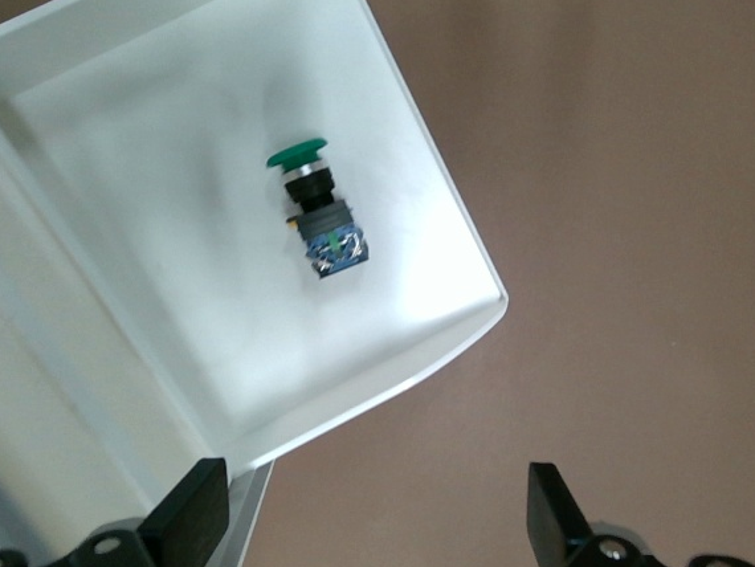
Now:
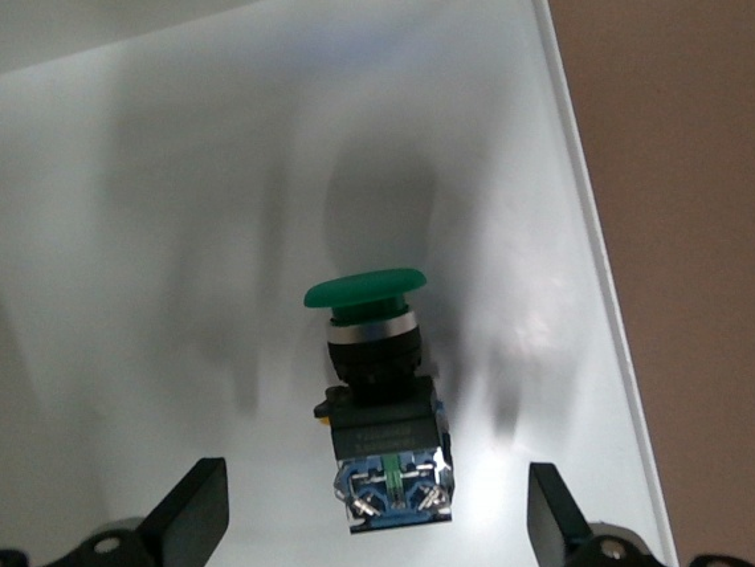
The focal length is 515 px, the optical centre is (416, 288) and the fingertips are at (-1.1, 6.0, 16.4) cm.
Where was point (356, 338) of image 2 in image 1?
[298, 176]
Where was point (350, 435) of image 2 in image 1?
[307, 226]
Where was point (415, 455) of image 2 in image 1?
[343, 229]
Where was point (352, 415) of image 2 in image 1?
[306, 216]
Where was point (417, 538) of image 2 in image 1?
[354, 273]
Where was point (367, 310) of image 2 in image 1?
[300, 162]
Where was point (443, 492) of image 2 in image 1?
[361, 247]
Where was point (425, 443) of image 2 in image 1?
[346, 221]
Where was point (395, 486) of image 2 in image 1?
[336, 249]
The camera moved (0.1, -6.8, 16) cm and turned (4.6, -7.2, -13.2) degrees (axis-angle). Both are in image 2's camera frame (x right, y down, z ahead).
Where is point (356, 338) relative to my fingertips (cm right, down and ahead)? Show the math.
In image 1: (298, 176)
Lens distortion: small
Without the rotation = (298, 176) rotated by (-4.6, 7.2, 13.2) degrees = (388, 204)
Disparity in y = 204 - 338 = -134 px
Pixels from centre = 204 - 288 = -84 px
Depth = (focal length * move down - pixels from centre * move ahead) / disparity = (515 * (-6.8) - (-84) * 16) / (-134) = (-3502 - (-1344)) / (-134) = -2158 / (-134) = 16.1 cm
Right of the camera = (x - centre x) * depth / focal length = (356 - 416) * 16.1 / 515 = -1.9 cm
Down from the camera = (y - centre y) * depth / focal length = (338 - 288) * 16.1 / 515 = 1.6 cm
Offset = (right, down, depth) - fingertips = (-1.9, 1.6, 16.1) - (-1.1, 6.0, 16.4) = (-0.8, -4.4, -0.3) cm
If I closed now, would that point be between the fingertips? no
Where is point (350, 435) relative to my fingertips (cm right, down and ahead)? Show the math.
In image 1: (307, 226)
Lens distortion: small
Without the rotation = (307, 226) rotated by (-4.6, 7.2, 13.2) degrees = (385, 253)
Disparity in y = 253 - 435 = -182 px
Pixels from centre = 253 - 288 = -35 px
Depth = (focal length * move down - pixels from centre * move ahead) / disparity = (515 * (-6.8) - (-35) * 16) / (-182) = (-3502 - (-560)) / (-182) = -2942 / (-182) = 16.2 cm
Right of the camera = (x - centre x) * depth / focal length = (350 - 416) * 16.2 / 515 = -2.1 cm
Down from the camera = (y - centre y) * depth / focal length = (435 - 288) * 16.2 / 515 = 4.6 cm
Offset = (right, down, depth) - fingertips = (-2.1, 4.6, 16.2) - (-1.1, 6.0, 16.4) = (-1.0, -1.4, -0.2) cm
If I closed now, would that point be between the fingertips? maybe
